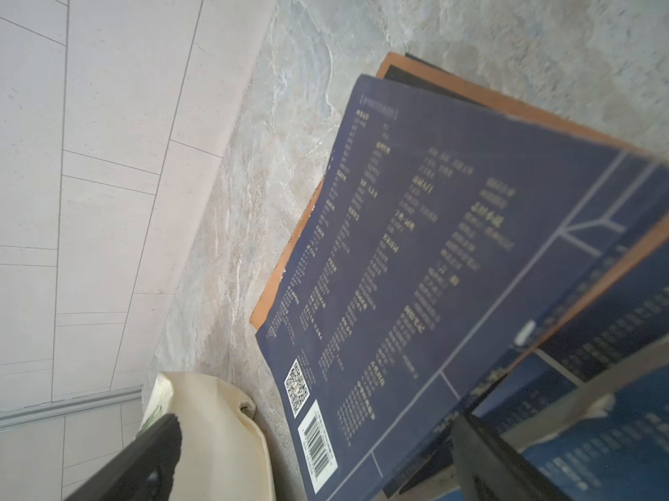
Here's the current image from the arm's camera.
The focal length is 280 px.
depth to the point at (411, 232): 120 millimeters
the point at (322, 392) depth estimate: 161 millimeters
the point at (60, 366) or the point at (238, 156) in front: the point at (238, 156)
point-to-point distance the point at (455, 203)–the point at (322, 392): 120 millimeters
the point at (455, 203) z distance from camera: 105 millimeters
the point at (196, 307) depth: 500 millimeters
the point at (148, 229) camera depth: 477 millimeters
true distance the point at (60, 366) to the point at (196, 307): 364 millimeters
